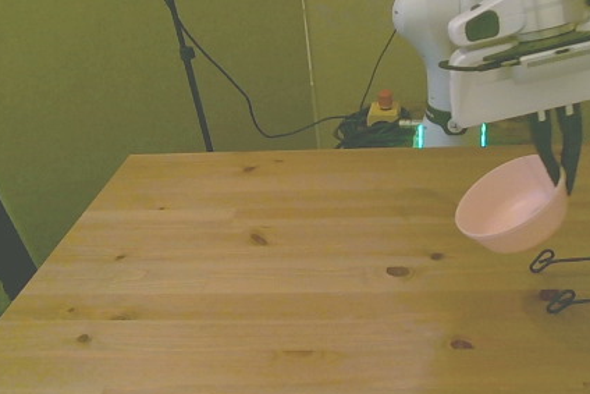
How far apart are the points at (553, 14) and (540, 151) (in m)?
0.137
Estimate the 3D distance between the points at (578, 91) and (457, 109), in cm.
11.5
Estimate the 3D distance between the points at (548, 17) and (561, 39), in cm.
3.0
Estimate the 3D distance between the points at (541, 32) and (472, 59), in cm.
6.5
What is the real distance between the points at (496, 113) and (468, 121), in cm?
2.8
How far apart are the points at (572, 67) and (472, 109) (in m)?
0.099
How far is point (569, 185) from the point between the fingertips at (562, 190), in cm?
1.5
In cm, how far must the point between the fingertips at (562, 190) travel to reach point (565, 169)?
2.9
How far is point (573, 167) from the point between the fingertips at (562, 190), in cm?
3.1
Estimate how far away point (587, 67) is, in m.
0.515
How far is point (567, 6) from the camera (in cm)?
47.6
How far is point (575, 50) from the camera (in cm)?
51.3
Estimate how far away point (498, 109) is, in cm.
53.4
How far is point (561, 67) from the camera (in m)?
0.516
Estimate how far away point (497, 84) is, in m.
0.526
